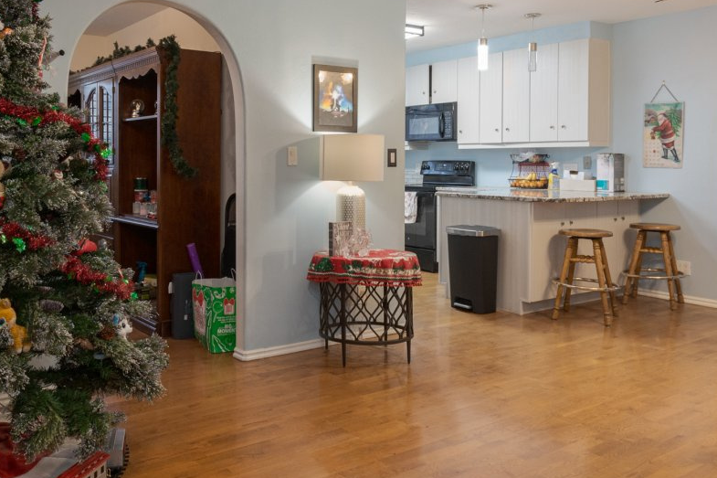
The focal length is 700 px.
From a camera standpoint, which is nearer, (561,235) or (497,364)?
(497,364)

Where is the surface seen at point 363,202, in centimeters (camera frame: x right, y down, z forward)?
(1, -24, 439)

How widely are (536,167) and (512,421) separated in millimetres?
4558

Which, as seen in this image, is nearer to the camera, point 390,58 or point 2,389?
point 2,389

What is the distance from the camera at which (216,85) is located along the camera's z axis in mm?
4860

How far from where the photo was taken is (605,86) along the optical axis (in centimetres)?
669

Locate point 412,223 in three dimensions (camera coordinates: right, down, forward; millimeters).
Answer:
(572, -200, 7896)

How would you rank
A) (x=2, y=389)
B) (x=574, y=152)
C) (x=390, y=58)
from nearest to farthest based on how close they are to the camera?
(x=2, y=389) → (x=390, y=58) → (x=574, y=152)

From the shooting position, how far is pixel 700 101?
6072 mm

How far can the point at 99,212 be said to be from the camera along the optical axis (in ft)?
8.40

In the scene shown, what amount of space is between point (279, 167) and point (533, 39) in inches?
153

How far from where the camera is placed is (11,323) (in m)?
2.23

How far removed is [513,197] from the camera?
571 cm

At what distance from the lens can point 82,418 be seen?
2.40m

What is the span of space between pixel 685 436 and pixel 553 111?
4.17 m

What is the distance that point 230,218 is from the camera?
16.2 feet

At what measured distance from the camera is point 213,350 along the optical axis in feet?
14.6

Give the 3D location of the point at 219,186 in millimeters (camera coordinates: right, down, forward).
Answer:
(-1024, -388, 4986)

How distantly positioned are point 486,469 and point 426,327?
7.75 feet

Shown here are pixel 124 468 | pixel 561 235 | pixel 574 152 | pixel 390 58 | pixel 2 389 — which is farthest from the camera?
pixel 574 152

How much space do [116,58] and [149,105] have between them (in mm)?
483

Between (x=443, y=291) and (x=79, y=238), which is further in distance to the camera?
(x=443, y=291)

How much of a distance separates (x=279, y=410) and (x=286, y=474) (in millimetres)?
691
